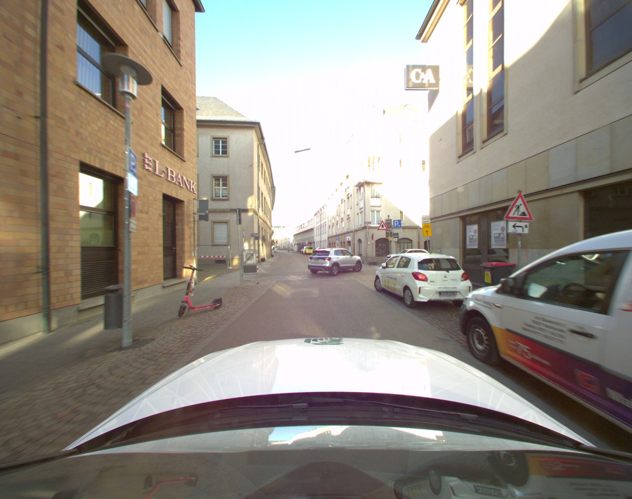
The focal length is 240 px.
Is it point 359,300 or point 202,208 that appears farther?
point 202,208

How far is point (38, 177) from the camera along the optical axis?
4463mm

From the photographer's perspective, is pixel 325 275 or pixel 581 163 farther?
pixel 325 275

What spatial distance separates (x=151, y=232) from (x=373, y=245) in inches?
753

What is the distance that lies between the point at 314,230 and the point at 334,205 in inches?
896

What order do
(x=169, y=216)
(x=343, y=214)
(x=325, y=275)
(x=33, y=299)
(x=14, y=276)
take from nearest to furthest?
(x=14, y=276) < (x=33, y=299) < (x=169, y=216) < (x=325, y=275) < (x=343, y=214)

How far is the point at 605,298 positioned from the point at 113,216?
31.2 feet

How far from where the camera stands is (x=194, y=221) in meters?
10.3

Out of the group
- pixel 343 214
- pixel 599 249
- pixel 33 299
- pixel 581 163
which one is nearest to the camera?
pixel 599 249

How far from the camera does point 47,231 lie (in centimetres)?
444

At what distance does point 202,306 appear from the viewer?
6061mm

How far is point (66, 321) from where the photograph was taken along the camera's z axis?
4.91 metres

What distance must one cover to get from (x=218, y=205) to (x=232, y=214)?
150 centimetres

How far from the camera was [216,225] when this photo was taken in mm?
22185

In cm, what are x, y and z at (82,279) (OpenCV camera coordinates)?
(-530, 70, 528)

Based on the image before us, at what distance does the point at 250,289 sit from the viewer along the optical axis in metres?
9.20

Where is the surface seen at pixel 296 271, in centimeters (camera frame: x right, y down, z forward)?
(-162, 154, 1573)

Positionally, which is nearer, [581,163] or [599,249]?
[599,249]

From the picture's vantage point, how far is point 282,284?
10.3 metres

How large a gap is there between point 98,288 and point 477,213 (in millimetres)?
11989

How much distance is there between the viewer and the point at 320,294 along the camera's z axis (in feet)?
25.7

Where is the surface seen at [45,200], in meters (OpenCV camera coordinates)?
(-5.29, -0.90, 4.54)

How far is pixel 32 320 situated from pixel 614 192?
11.4 metres
